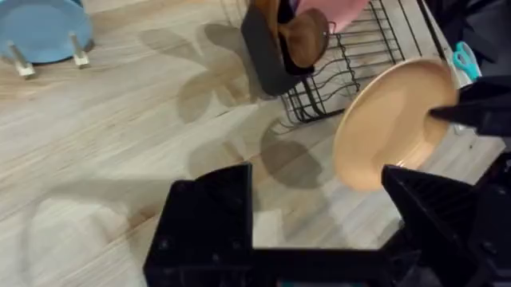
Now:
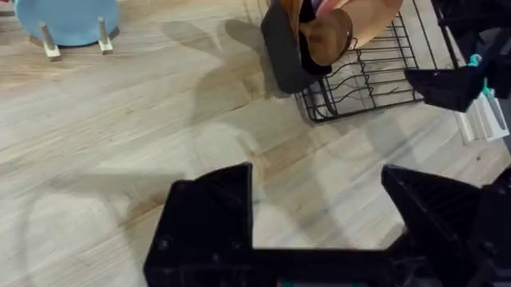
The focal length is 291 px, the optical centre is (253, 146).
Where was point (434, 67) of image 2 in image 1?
[420, 57]
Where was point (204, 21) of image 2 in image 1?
[183, 27]
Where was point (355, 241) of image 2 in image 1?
[351, 239]
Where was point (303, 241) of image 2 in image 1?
[300, 243]
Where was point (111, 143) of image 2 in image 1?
[94, 160]
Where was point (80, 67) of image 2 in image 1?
[56, 83]
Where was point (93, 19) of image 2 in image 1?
[64, 34]
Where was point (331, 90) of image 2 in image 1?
[318, 89]
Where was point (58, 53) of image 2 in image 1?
[32, 71]
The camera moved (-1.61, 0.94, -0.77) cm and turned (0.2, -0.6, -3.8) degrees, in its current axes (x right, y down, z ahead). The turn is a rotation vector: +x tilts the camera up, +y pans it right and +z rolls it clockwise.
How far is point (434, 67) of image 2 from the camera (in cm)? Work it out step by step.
In image 1: (420, 57)
Lens distortion: small
Corrected for the turn = (420, 57) rotated by (-0.2, 0.6, 3.8) degrees = (429, 69)
Shift in x = 429 - 434 = -5 px, too small to triangulate
Depth by eye: about 77.9 cm
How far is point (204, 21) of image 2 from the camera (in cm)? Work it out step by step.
In image 1: (183, 27)
Lens distortion: small
Corrected for the turn = (183, 27) rotated by (-0.2, 0.6, 3.8) degrees = (194, 24)
Shift in x = 194 - 204 = -10 px
Pixels from centre = 194 - 253 = -59 px
Depth = (focal length * move right - pixels from centre * move ahead) / shift = (291 * (-1.61) - (-59) * (-0.77)) / (-10) = (-468.51 - 45.43) / (-10) = -513.94 / (-10) = 51.4 cm
